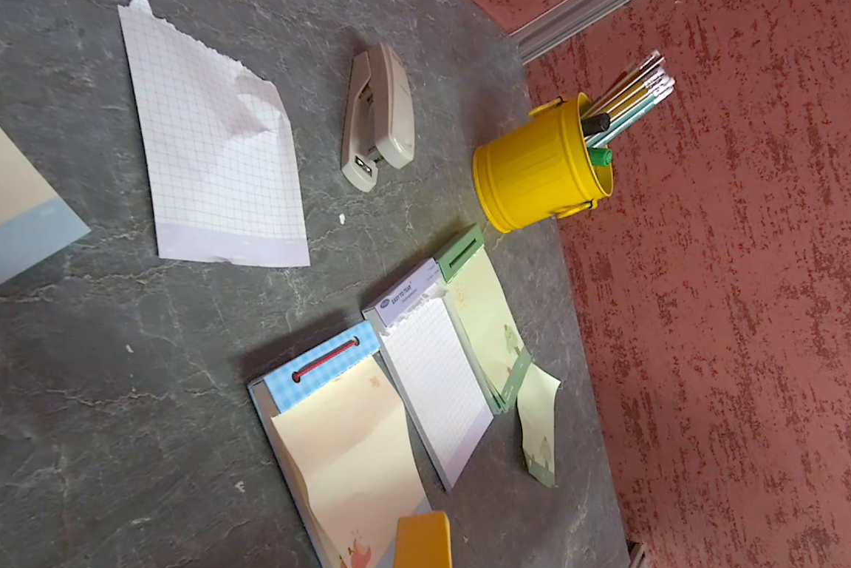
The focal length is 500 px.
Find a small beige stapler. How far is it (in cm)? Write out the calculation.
Position in the image: (381, 100)
Edges: (377, 44), (377, 168)
Apparent size = 168 - 44 = 124 px
Actual size: about 9.2 cm
Depth = focal length * actual size / apparent size = 500 * 9.2 / 124 = 37.1 cm
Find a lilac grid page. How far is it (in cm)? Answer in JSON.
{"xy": [219, 143], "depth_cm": 26.7}
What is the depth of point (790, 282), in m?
0.62
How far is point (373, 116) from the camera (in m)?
0.36
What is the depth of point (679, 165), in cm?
67.5
